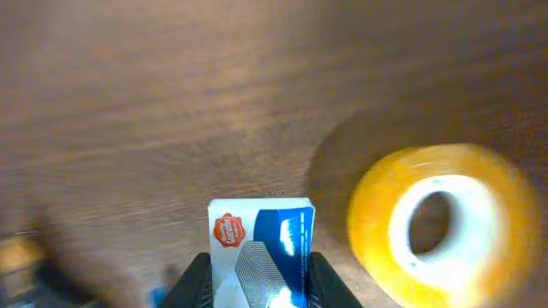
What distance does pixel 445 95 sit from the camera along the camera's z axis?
124 millimetres

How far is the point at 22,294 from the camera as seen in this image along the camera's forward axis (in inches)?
4.48

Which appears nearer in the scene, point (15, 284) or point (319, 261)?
point (319, 261)

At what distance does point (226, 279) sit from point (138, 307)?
0.07 metres

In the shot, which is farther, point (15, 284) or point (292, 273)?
point (15, 284)

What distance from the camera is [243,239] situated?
83 millimetres

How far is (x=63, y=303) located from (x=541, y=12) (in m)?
0.21

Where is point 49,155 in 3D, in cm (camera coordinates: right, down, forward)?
(-9.3, 0.1, 12.6)

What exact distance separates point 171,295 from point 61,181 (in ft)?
0.29

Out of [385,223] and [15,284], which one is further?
[15,284]

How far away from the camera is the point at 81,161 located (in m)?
0.13

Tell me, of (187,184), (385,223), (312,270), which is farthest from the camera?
(187,184)

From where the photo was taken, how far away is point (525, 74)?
0.12 m

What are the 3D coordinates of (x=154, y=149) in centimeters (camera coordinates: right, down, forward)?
(-4.8, -0.2, 12.5)

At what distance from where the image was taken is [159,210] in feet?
0.41

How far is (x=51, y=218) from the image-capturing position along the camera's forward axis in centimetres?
12.5

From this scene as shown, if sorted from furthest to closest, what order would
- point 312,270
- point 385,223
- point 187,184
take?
point 187,184
point 385,223
point 312,270

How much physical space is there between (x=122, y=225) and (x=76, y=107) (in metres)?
0.05

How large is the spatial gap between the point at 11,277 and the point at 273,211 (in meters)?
0.12

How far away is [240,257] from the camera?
0.08 metres

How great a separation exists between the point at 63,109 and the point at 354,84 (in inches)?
4.64

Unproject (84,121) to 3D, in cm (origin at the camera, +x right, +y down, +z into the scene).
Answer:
(-7.8, -1.3, 12.6)

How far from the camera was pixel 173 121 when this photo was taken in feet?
0.41
